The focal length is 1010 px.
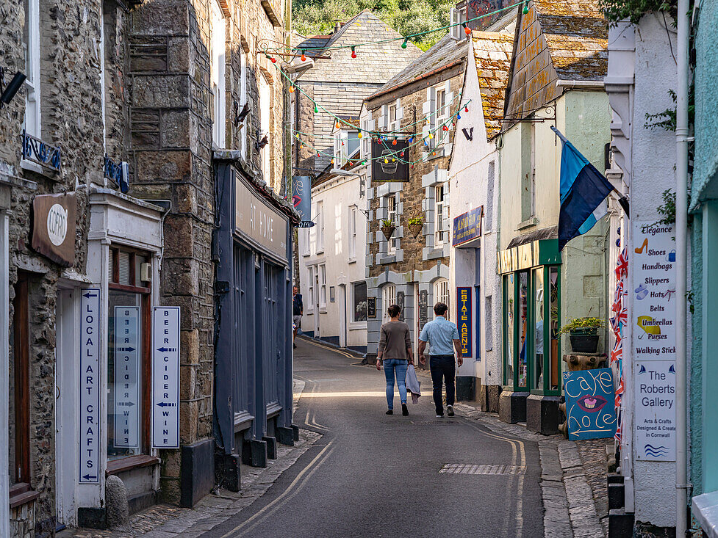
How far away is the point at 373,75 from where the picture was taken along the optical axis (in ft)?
145

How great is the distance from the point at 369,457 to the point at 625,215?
511cm

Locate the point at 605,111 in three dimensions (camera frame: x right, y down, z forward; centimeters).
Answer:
(385, -246, 1582)

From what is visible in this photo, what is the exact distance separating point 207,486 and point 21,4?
18.7 feet

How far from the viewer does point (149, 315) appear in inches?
417

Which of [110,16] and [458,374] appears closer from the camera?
[110,16]

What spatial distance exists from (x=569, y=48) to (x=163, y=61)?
27.4 ft

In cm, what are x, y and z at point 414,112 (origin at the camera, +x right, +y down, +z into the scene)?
(176, -501, 3241)

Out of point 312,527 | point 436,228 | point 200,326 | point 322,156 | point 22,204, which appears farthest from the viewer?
point 322,156

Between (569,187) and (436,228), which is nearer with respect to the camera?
(569,187)

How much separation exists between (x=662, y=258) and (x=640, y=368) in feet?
2.96

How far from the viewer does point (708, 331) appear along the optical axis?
246 inches

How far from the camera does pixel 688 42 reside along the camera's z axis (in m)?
7.25

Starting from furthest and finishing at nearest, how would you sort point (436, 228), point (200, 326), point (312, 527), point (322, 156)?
point (322, 156)
point (436, 228)
point (200, 326)
point (312, 527)

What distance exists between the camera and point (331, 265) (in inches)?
1641

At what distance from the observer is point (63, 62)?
8.68 meters

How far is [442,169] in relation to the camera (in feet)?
99.2

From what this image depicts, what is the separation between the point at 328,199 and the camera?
4200 cm

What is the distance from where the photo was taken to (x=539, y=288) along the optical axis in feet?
55.8

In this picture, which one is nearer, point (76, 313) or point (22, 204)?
point (22, 204)

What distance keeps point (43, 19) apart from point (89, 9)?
90 cm

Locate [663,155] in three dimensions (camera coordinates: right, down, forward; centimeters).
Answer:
(243, -90, 808)

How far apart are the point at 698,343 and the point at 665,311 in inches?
40.4
